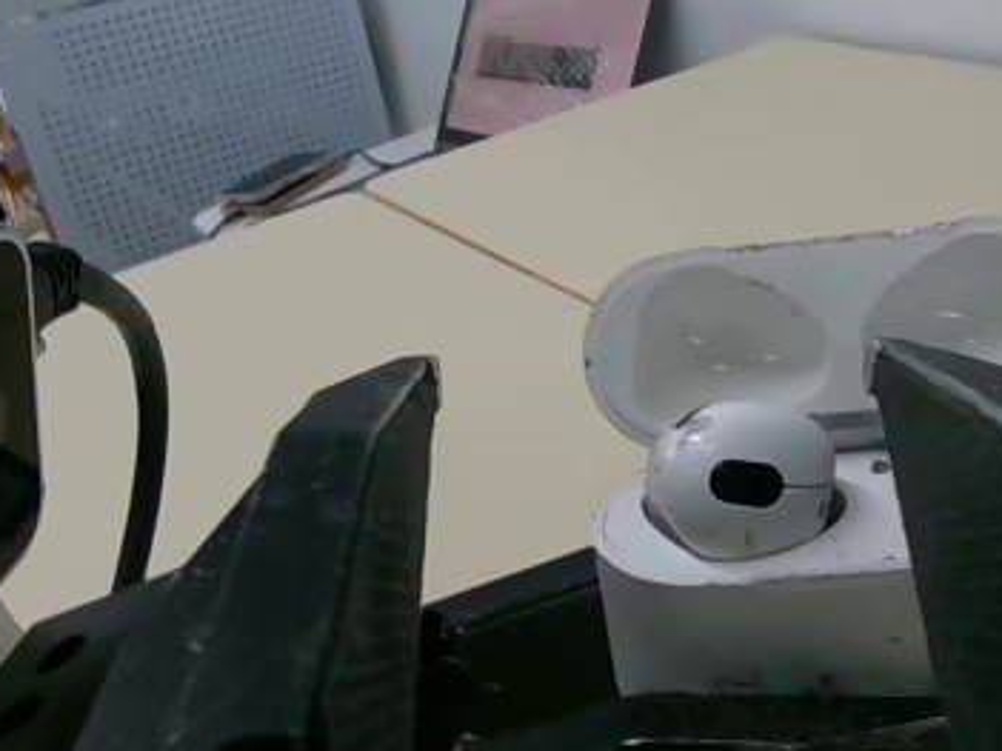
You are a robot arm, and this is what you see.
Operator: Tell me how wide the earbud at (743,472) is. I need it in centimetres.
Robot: 1.7 centimetres
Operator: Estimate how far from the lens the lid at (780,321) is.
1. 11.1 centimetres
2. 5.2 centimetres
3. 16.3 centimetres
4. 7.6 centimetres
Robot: 1
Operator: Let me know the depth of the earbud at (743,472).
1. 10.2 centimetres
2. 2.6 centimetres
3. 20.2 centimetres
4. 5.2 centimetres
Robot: 1
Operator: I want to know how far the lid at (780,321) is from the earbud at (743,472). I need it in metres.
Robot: 0.017 metres
